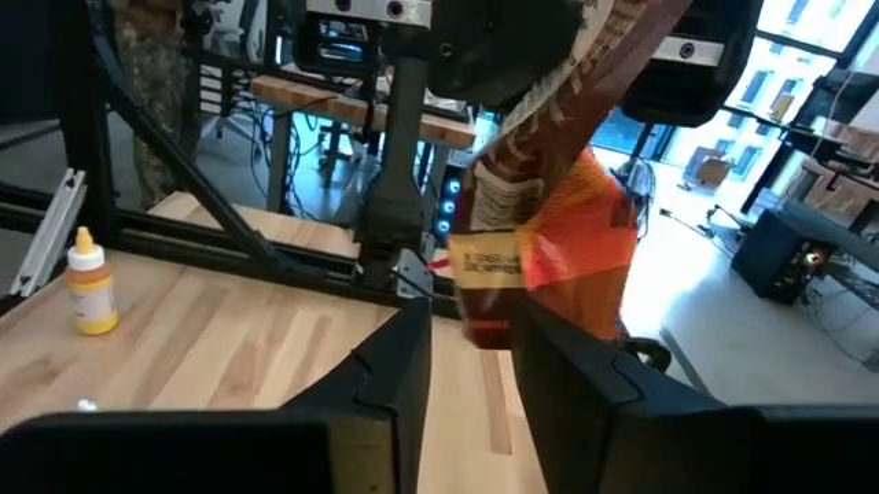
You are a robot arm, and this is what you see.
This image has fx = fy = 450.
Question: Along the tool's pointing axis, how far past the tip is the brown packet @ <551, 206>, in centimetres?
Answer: 0.8

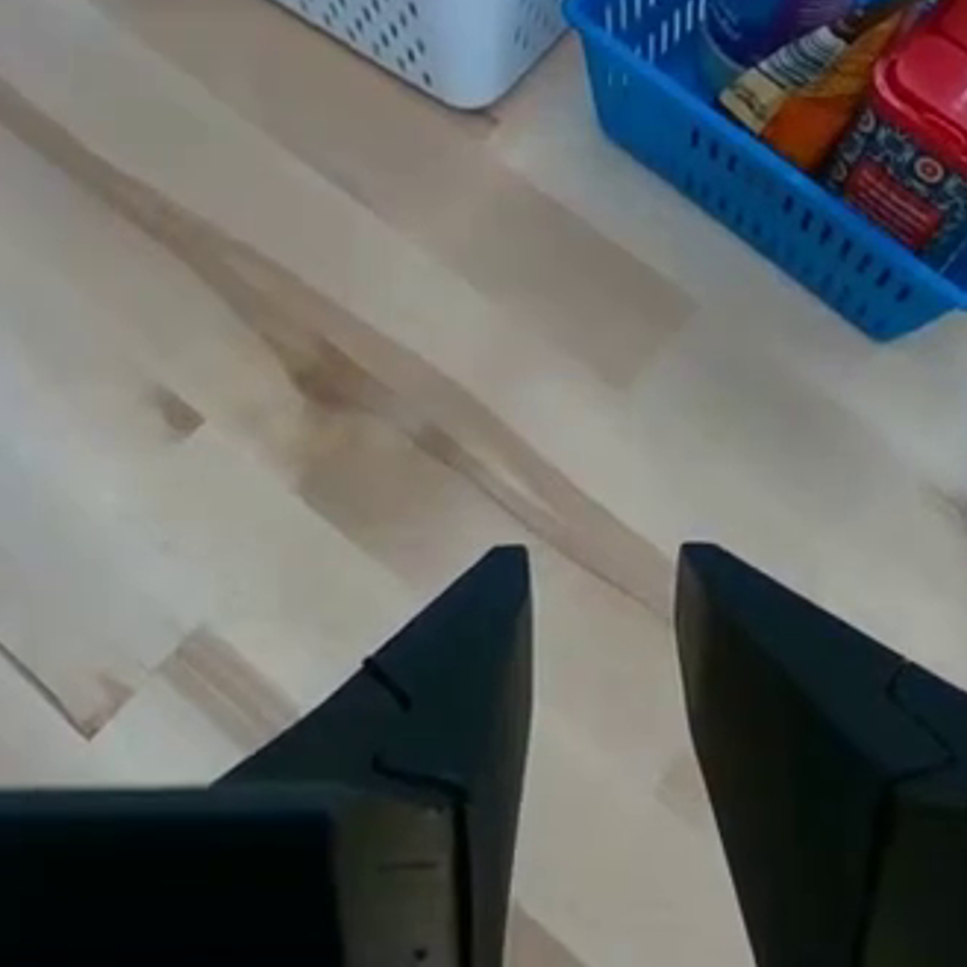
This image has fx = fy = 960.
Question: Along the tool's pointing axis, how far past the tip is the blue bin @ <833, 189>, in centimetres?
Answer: 19.3

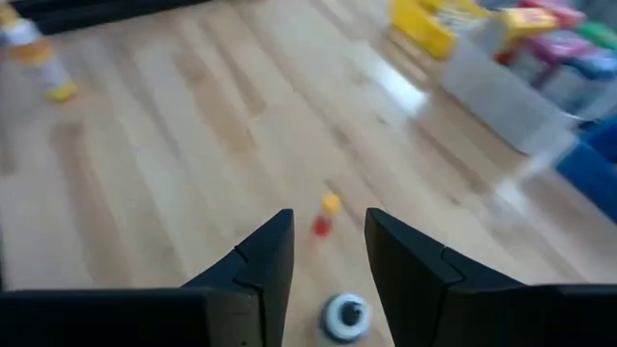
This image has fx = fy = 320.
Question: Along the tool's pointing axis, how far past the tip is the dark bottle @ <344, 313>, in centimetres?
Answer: 10.3

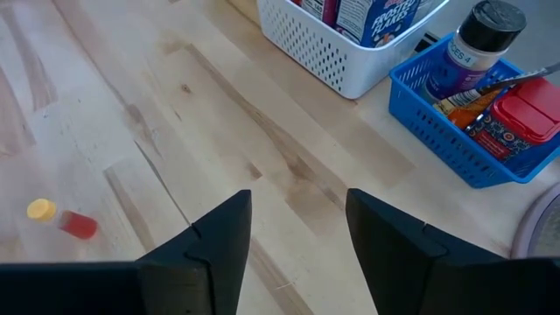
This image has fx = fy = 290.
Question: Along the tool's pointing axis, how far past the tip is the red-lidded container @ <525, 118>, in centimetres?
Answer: 12.7

